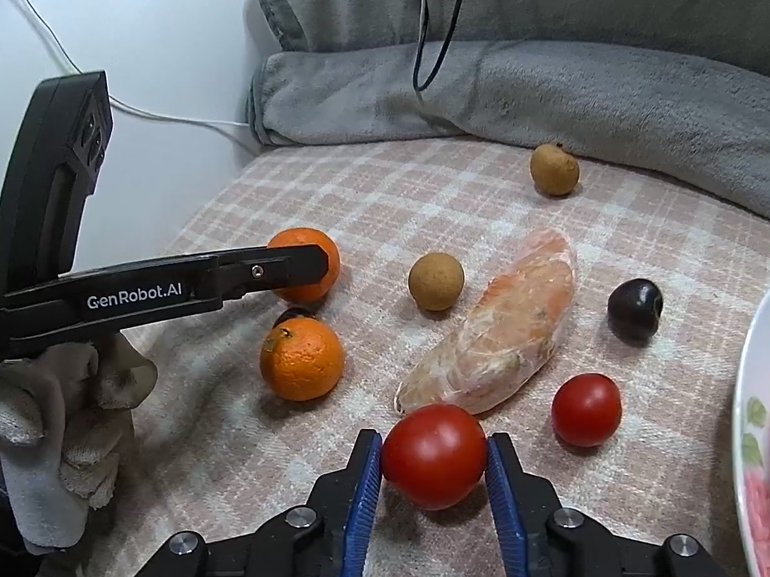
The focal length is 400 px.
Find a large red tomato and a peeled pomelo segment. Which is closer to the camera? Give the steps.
Large red tomato: at (435, 455), depth ≈ 10.8 cm
Peeled pomelo segment: at (498, 336), depth ≈ 13.5 cm
Depths: 10.8 < 13.5
Closer to the camera: large red tomato
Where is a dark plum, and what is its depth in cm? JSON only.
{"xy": [637, 308], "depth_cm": 13.6}
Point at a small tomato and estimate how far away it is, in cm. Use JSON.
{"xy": [585, 410], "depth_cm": 11.8}
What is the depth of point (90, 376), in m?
0.117
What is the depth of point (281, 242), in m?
0.183
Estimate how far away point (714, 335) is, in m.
0.136
